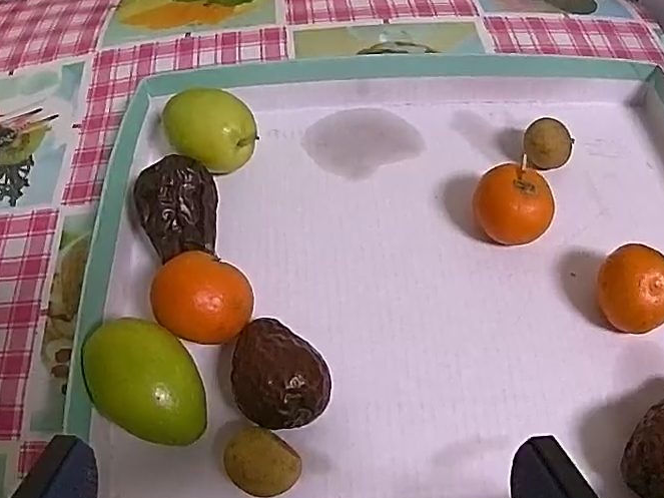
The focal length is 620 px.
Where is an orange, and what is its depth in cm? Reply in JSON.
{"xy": [199, 294], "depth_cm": 22.3}
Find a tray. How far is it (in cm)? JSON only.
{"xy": [461, 349], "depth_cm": 23.8}
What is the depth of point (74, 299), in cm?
26.7
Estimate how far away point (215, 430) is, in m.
0.226
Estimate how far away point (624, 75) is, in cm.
29.9
